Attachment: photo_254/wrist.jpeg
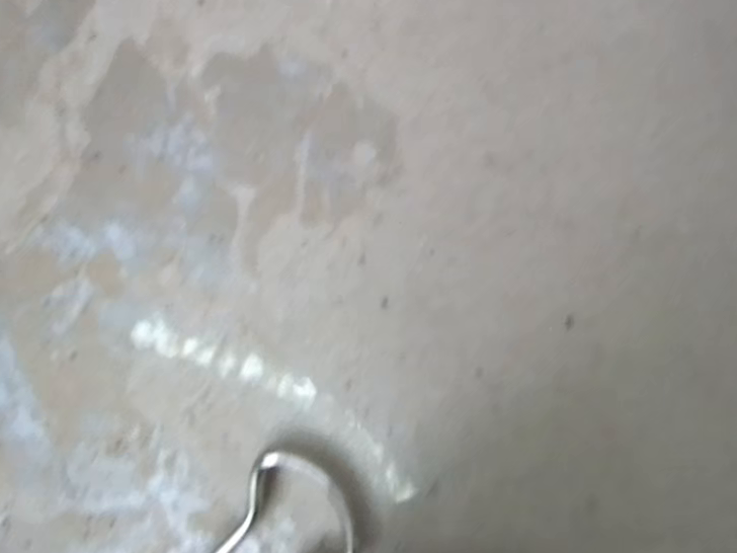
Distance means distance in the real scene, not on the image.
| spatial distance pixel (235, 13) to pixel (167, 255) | 41mm |
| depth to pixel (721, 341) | 93mm |
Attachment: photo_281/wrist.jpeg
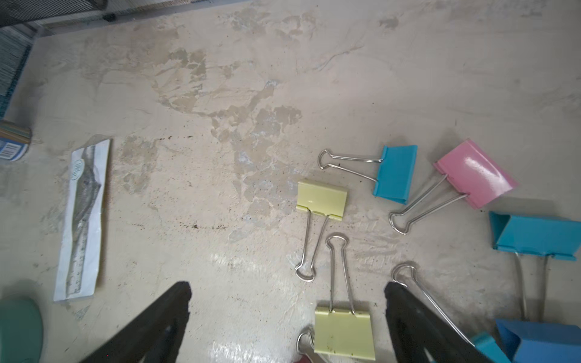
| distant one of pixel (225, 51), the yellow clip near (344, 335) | Pixel (225, 51) |
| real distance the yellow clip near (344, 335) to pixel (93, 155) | 423mm |
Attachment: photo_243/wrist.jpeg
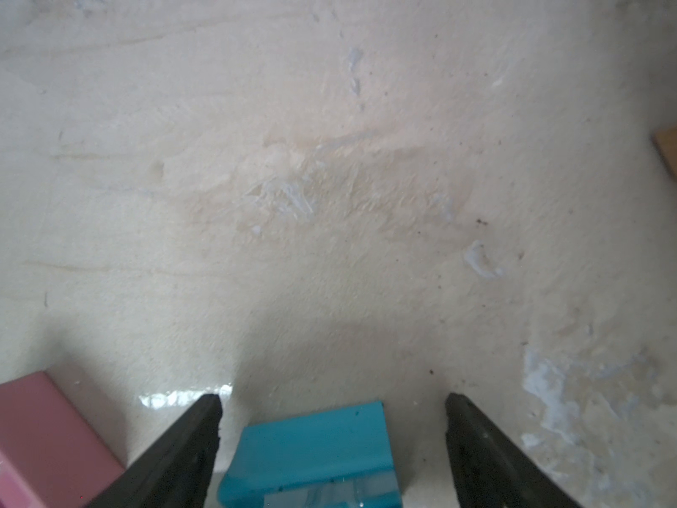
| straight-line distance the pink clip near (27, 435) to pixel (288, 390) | 86mm |
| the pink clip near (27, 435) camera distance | 93mm |
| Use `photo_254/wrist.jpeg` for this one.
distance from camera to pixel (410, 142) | 106mm |
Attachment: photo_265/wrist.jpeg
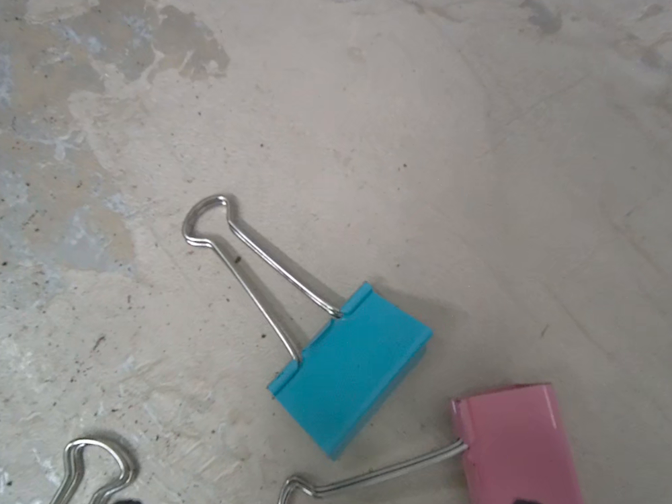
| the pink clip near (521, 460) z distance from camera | 146mm |
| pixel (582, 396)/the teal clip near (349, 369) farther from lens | Pixel (582, 396) |
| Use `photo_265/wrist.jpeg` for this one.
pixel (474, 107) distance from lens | 204mm |
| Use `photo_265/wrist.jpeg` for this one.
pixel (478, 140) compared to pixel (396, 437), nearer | Pixel (396, 437) |
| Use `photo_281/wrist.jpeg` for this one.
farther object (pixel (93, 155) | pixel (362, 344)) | Pixel (93, 155) |
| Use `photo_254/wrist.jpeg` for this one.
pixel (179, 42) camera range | 119mm |
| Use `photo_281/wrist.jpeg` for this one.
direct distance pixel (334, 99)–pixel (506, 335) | 252mm |
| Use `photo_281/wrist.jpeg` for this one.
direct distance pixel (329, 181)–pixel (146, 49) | 387mm |
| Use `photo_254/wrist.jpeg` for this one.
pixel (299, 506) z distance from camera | 113mm |
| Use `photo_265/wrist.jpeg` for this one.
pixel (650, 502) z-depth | 168mm |
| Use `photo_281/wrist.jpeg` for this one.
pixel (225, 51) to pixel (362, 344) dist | 376mm |
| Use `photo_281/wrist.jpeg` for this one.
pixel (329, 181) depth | 230mm |
